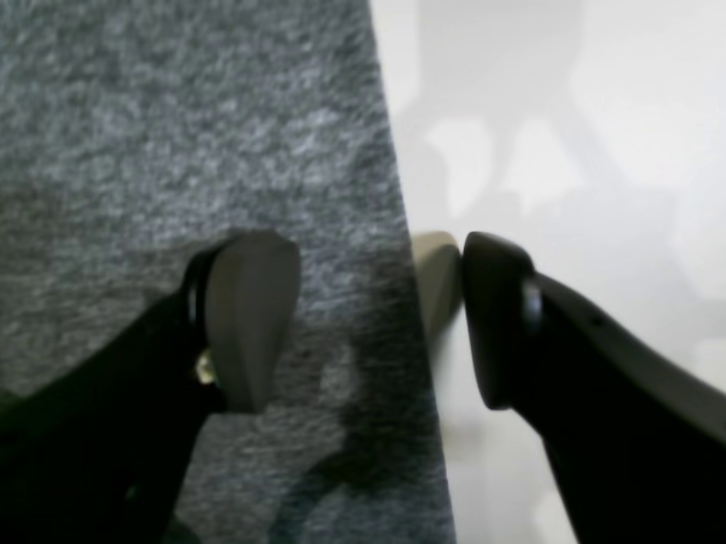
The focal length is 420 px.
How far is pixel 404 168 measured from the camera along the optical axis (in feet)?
0.391

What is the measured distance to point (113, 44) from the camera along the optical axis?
109 millimetres

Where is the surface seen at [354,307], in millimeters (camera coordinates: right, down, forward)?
(-3, 11, 129)

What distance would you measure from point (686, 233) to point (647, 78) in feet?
0.159

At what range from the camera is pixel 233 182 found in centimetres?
11.9

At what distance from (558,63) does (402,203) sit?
57 mm

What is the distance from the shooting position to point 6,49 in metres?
0.109

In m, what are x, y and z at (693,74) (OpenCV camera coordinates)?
(0.093, -0.056, 0.114)

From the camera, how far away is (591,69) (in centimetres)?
11.3

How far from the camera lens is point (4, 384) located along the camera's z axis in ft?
0.436

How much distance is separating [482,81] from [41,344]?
0.154 metres

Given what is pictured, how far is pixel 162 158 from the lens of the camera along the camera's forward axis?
11.7 cm

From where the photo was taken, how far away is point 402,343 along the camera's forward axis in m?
0.133

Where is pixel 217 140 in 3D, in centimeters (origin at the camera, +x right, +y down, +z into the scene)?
(-4.1, -3.7, 11.6)

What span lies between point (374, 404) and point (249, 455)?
4.6cm

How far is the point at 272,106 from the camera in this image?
11.4 cm

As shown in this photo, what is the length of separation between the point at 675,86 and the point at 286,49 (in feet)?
0.357

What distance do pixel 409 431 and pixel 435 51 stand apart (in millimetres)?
117
